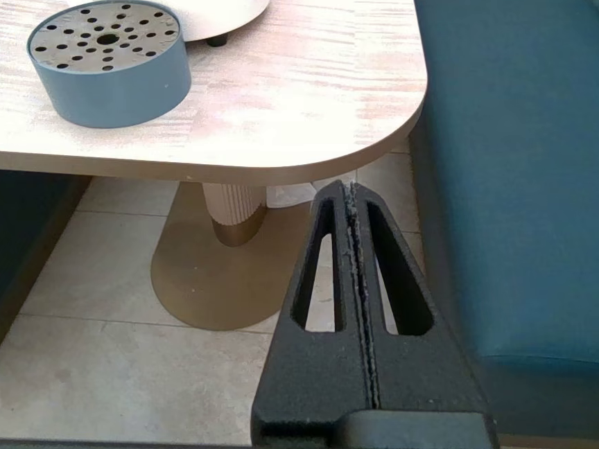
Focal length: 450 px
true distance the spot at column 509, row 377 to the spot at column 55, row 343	0.946 metres
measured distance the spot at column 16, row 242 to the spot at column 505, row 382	1.028 metres
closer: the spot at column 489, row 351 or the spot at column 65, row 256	the spot at column 489, row 351
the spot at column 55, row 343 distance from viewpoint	1.030 metres
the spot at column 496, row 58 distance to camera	1.008 metres
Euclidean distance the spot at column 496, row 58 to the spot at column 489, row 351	0.711 metres
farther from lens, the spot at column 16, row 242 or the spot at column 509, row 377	the spot at column 16, row 242
